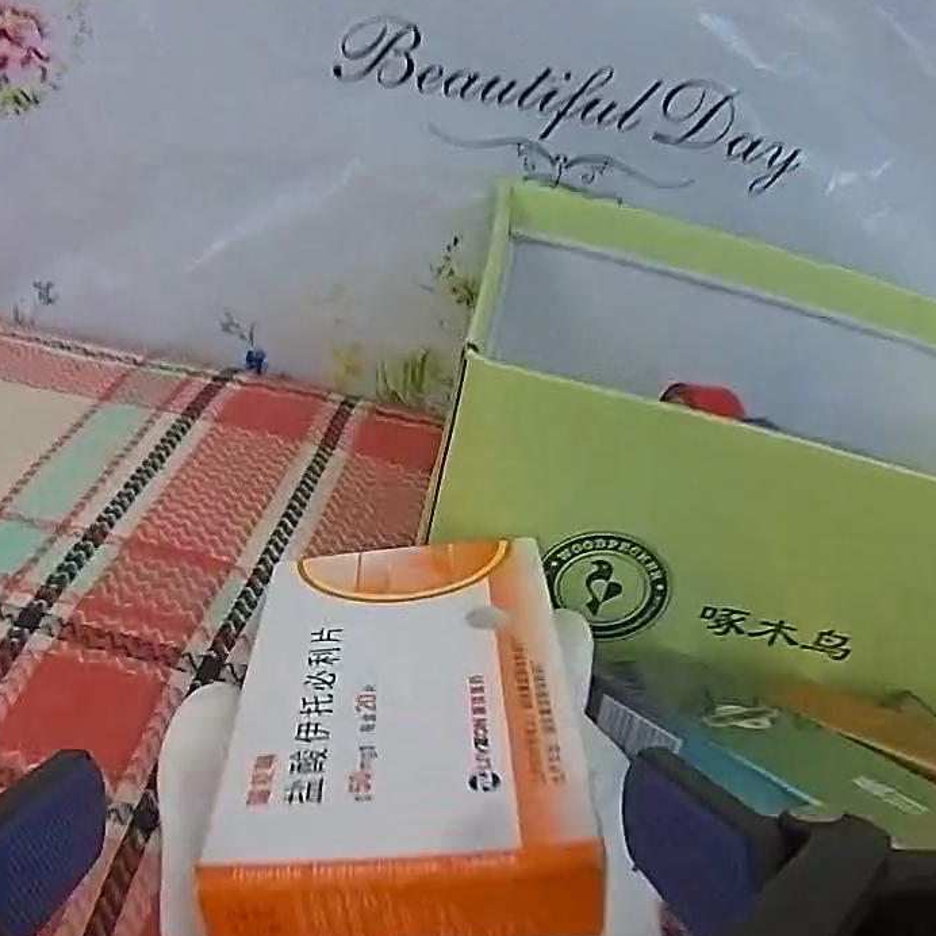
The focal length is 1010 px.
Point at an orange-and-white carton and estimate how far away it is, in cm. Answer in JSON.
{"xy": [402, 796], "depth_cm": 16.3}
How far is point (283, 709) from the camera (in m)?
0.190
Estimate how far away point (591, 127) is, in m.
0.340
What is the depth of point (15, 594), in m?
0.263
